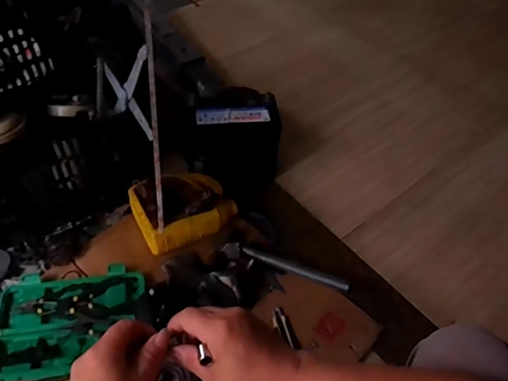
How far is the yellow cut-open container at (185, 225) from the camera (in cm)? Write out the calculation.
Edge pixels: (143, 237), (234, 201)
Physical size ≈ 23.1 cm
Size in the image = √((234 − 143)² + (237 − 201)²) = 98 px
Focal length ≈ 450 px
Distance = focal length × physical size ÷ size in the image = 450 × 23.1 ÷ 98 = 106.1 cm
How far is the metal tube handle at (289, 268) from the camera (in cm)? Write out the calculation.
Edge pixels: (242, 248), (349, 287)
Physical size ≈ 24.1 cm
Size in the image = √((349 − 242)² + (287 − 248)²) = 114 px
Distance = focal length × physical size ÷ size in the image = 450 × 24.1 ÷ 114 = 95.1 cm
